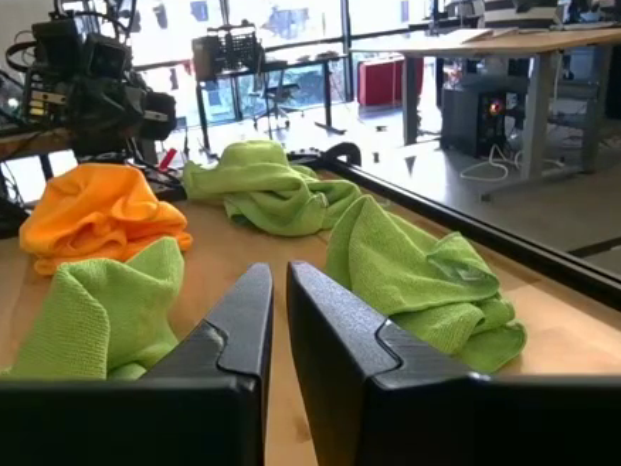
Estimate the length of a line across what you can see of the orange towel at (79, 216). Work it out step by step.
Actual size ≈ 16.9 cm
Endpoints: (21, 227), (162, 202)
Apparent size = √((162 − 21)² + (227 − 202)²) = 143 px
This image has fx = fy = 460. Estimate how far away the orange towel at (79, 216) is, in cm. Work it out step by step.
Distance from the camera = focal length × actual size / apparent size = 460 × 16.9 / 143 = 54.4 cm
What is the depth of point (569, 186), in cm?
277.7
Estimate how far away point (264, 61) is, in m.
3.816
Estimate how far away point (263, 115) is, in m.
4.159
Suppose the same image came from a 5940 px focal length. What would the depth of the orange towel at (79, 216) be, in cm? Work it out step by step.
Distance from the camera = focal length × actual size / apparent size = 5940 × 16.9 / 143 = 702.0 cm
